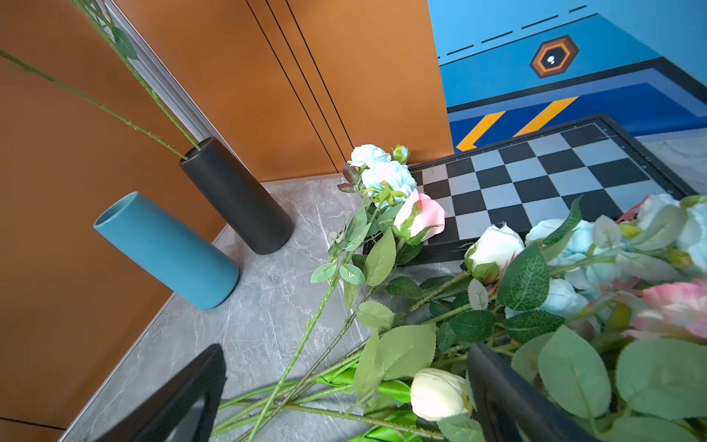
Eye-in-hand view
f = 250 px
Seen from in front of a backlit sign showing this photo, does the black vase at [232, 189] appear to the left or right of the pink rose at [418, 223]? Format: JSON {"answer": "left"}
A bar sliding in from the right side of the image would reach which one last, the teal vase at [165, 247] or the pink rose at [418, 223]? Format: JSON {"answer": "the teal vase"}
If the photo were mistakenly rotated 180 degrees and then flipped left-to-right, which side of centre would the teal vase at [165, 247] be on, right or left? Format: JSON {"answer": "left"}
